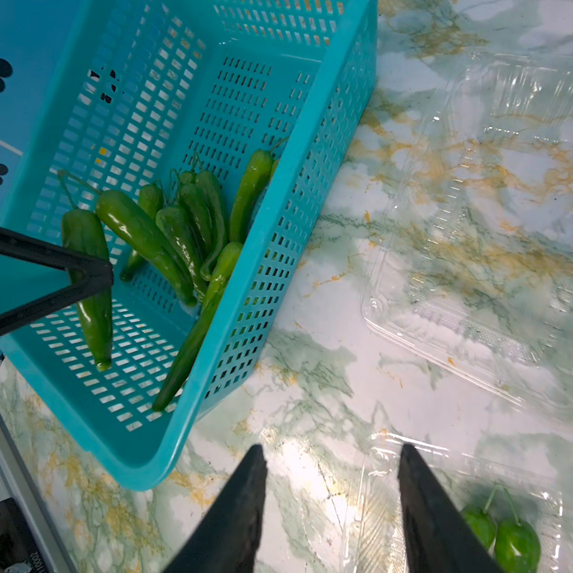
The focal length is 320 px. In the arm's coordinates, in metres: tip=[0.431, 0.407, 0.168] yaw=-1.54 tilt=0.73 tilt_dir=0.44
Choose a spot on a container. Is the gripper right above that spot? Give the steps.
Container: at (551, 206)
Where the gripper would land: (391, 396)
Offset right in the image ≈ 0.112 m
Offset up in the image ≈ 0.122 m
Image right, in the arm's axes = (cos(yaw), sin(yaw)) = (cos(-1.54), sin(-1.54)) = (0.031, -1.000)
Image up, in the arm's axes = (-sin(yaw), cos(yaw)) = (1.000, 0.031)
Move = offset right × image right + offset up × image up = 0.112 × (0.031, -1.000) + 0.122 × (1.000, 0.031) = (0.125, -0.108) m
New position = tip + move = (0.431, 0.407) + (0.125, -0.108) = (0.556, 0.299) m
Length of the move = √(0.125² + (-0.108)²) = 0.165 m
Lined up (within 0.02 m)? 0.165 ≥ 0.02, so no
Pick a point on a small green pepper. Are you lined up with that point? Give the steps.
Small green pepper: at (173, 221)
Where the gripper would land: (391, 396)
Offset right in the image ≈ -0.182 m
Offset up in the image ≈ 0.135 m
Image right, in the arm's axes = (cos(yaw), sin(yaw)) = (cos(-1.54), sin(-1.54)) = (0.031, -1.000)
Image up, in the arm's axes = (-sin(yaw), cos(yaw)) = (1.000, 0.031)
Move = offset right × image right + offset up × image up = -0.182 × (0.031, -1.000) + 0.135 × (1.000, 0.031) = (0.129, 0.186) m
New position = tip + move = (0.431, 0.407) + (0.129, 0.186) = (0.560, 0.593) m
Length of the move = √(0.129² + 0.186²) = 0.226 m
Lined up (within 0.02 m)? 0.226 ≥ 0.02, so no
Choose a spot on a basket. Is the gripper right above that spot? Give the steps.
Basket: at (214, 78)
Where the gripper would land: (391, 396)
Offset right in the image ≈ -0.181 m
Offset up in the image ≈ 0.303 m
Image right, in the arm's axes = (cos(yaw), sin(yaw)) = (cos(-1.54), sin(-1.54)) = (0.031, -1.000)
Image up, in the arm's axes = (-sin(yaw), cos(yaw)) = (1.000, 0.031)
Move = offset right × image right + offset up × image up = -0.181 × (0.031, -1.000) + 0.303 × (1.000, 0.031) = (0.297, 0.190) m
New position = tip + move = (0.431, 0.407) + (0.297, 0.190) = (0.728, 0.597) m
Length of the move = √(0.297² + 0.190²) = 0.353 m
Lined up (within 0.02 m)? 0.353 ≥ 0.02, so no
